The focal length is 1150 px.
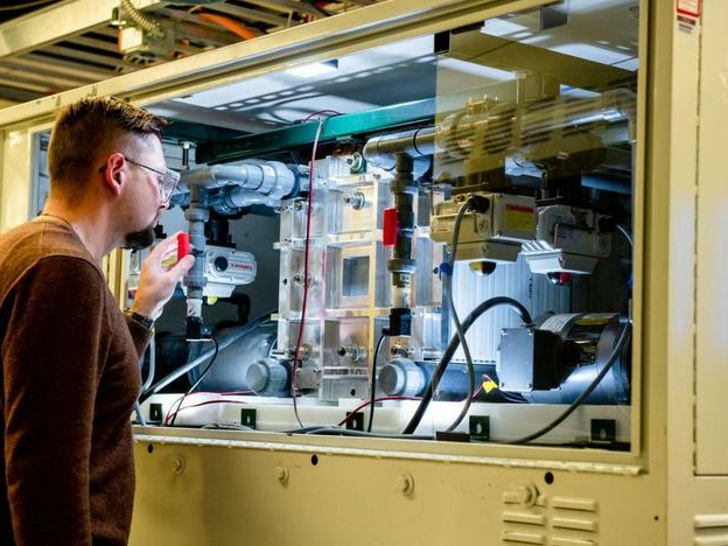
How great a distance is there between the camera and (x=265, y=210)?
11.5ft

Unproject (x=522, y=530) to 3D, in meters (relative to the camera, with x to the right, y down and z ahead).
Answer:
(0.28, 0.45, 2.04)

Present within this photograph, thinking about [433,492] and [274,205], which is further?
[274,205]

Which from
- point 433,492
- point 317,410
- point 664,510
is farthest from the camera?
point 317,410

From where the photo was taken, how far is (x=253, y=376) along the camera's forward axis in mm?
3249

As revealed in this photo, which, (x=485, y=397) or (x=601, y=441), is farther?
(x=485, y=397)

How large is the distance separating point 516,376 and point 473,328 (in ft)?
0.55

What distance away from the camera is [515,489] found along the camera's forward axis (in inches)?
80.8

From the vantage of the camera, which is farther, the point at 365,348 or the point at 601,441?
the point at 365,348

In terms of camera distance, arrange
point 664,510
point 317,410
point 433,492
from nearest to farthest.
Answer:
point 664,510 → point 433,492 → point 317,410

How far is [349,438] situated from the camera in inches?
96.4

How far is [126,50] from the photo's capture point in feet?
11.4

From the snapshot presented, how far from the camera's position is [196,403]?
329 centimetres

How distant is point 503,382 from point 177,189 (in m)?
1.33

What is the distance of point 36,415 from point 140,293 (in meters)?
0.85

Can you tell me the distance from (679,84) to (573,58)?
49cm

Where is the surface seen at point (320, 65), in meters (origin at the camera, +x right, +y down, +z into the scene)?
(-0.11, -0.50, 2.81)

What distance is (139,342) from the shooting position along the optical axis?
2757 millimetres

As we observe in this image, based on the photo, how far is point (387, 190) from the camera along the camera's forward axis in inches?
119

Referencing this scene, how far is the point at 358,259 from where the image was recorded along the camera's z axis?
10.0 feet

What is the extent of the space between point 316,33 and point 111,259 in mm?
1073

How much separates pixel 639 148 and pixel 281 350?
4.99 ft

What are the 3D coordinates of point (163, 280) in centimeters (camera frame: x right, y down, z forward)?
(-49, 2, 285)
